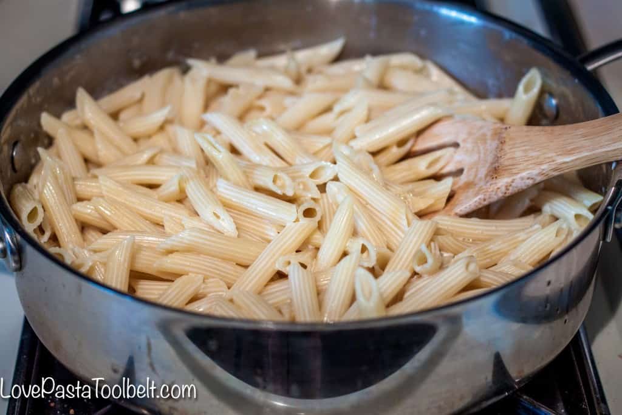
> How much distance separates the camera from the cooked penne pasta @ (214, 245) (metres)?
0.438 metres
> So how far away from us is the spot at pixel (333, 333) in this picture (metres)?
0.357 metres
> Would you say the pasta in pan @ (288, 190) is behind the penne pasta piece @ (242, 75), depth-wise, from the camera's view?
No
